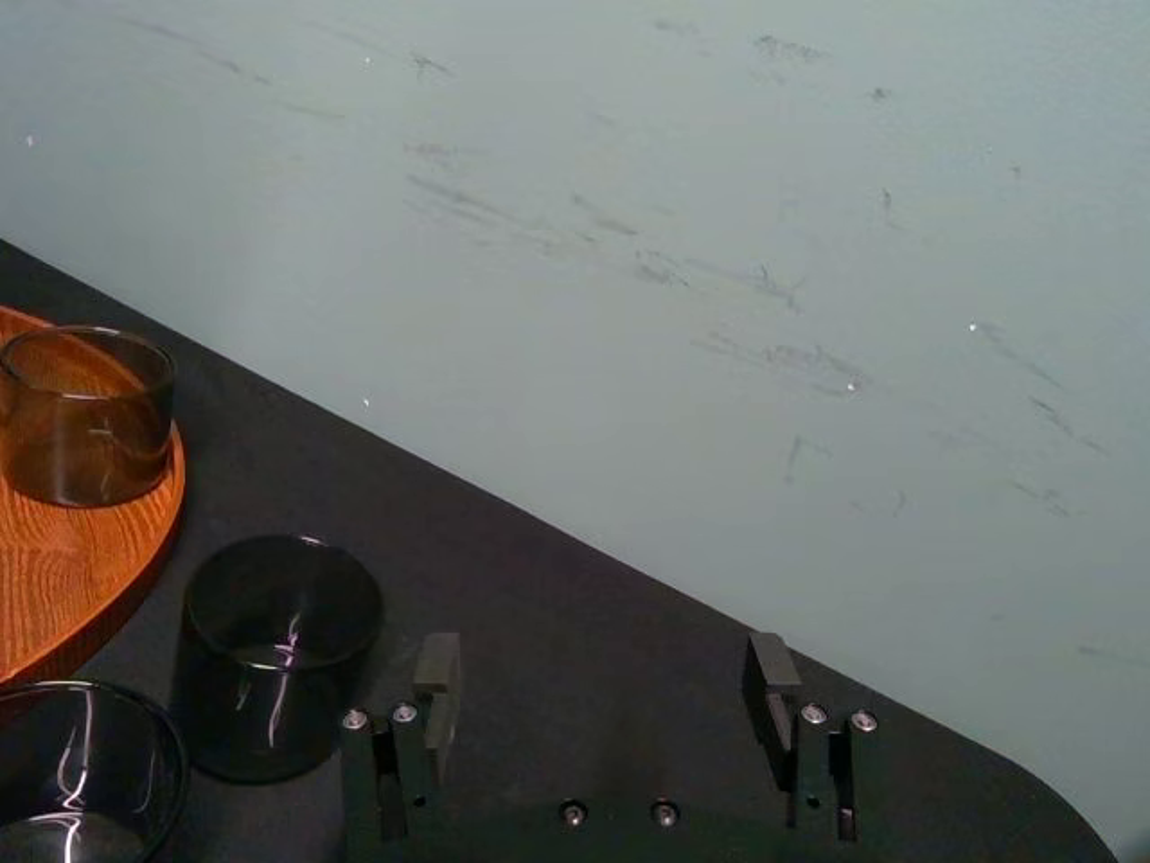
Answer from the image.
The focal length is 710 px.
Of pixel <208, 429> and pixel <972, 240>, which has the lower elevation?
pixel <208, 429>
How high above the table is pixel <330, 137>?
16.1 cm
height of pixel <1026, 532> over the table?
12.0 cm
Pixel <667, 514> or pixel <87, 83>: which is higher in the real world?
pixel <87, 83>
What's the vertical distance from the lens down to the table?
23.9 cm
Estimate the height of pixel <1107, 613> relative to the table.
9.9 cm
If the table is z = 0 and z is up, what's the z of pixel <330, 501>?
0.0 cm
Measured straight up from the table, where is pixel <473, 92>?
21.4 cm
